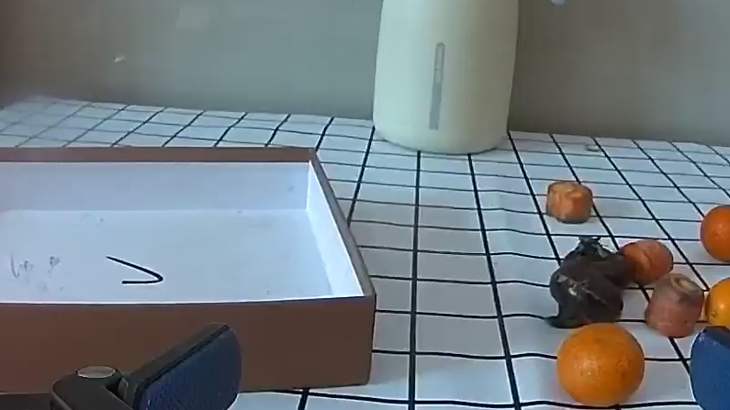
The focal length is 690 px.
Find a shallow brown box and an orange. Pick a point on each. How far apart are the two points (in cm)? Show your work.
Shallow brown box: at (11, 267), depth ≈ 34.1 cm
Orange: at (598, 366), depth ≈ 29.3 cm
Gap in the image plane ≈ 33.1 cm
Depth gap = 34.1 - 29.3 = 4.8 cm
Straight-line distance = √(gap in the image plane² + depth gap²) = √(33.1² + 4.8²) = 33.4 cm
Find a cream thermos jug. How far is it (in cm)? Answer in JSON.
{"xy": [450, 5], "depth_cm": 61.0}
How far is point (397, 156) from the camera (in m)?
0.63
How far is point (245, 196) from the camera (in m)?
0.46
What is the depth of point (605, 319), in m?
0.36
